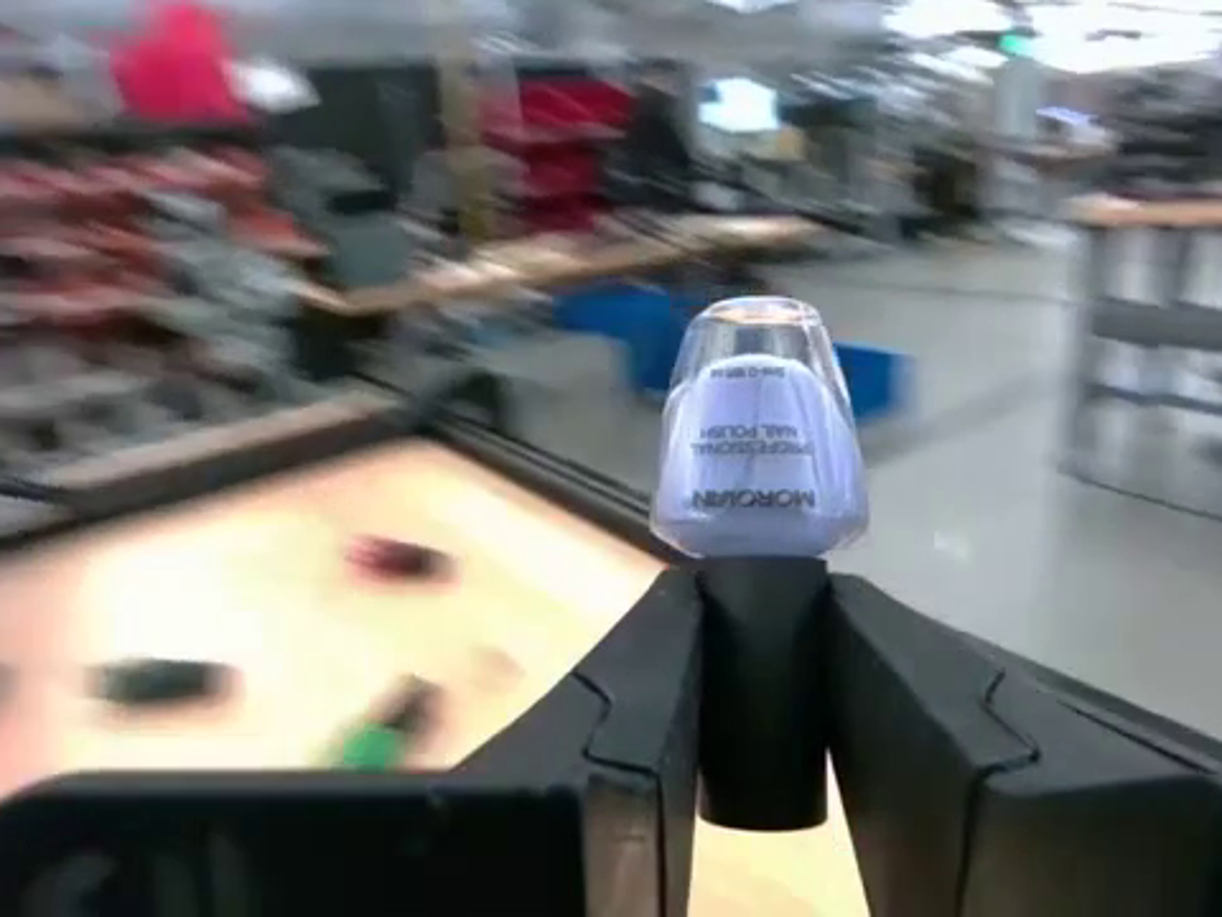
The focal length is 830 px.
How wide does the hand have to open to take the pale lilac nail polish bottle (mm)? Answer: 23 mm.
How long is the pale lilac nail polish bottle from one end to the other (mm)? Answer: 32 mm.
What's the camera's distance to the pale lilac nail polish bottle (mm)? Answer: 91 mm.
